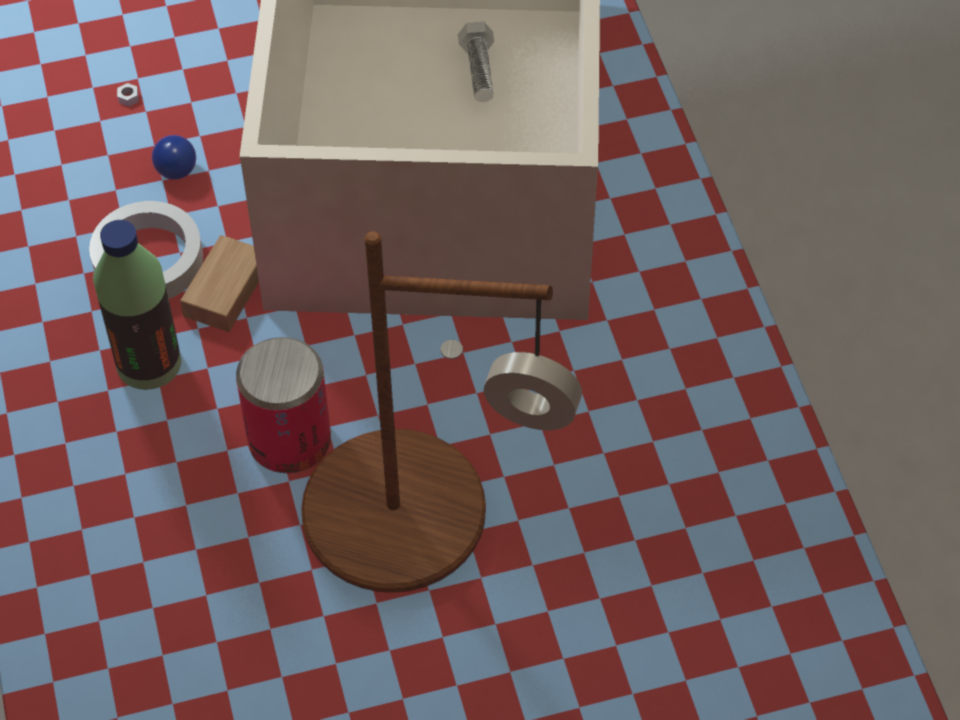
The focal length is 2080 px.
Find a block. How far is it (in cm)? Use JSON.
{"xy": [222, 284], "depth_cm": 191.1}
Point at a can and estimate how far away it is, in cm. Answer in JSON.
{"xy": [284, 404], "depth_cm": 173.7}
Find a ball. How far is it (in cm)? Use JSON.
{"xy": [174, 157], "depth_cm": 198.3}
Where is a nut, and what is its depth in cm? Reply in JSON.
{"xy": [130, 98], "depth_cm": 206.2}
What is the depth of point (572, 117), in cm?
205.4
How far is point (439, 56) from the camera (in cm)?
210.1
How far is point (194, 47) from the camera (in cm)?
211.4
